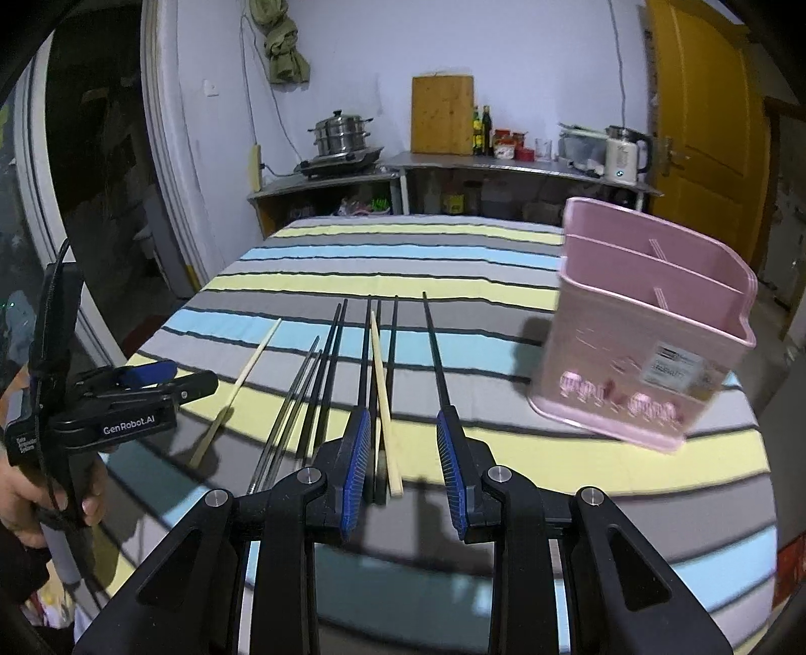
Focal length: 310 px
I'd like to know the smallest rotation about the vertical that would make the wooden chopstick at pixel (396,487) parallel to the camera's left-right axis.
81 deg

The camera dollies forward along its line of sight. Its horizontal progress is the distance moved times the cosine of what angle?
38 deg

